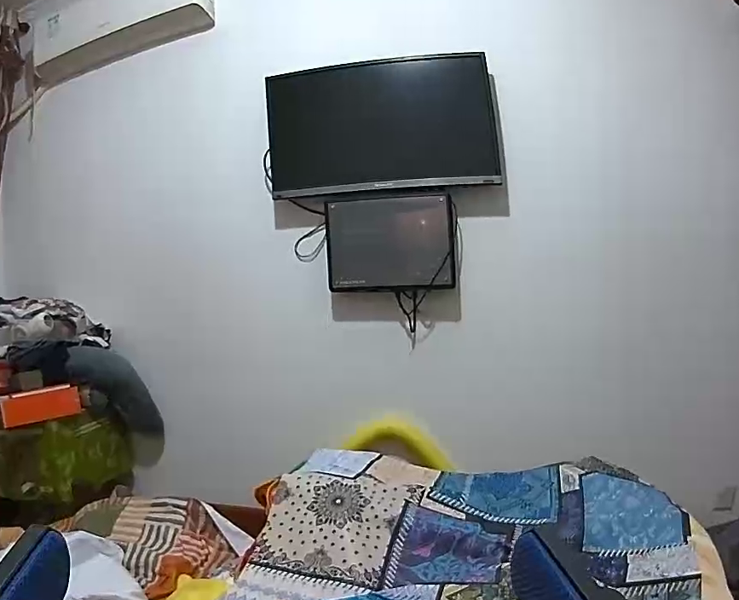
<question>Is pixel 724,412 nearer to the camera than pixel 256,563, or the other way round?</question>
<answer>Pixel 256,563</answer>
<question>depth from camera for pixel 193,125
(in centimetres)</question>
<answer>182 cm</answer>
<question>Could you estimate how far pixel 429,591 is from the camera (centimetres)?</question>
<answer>63 cm</answer>
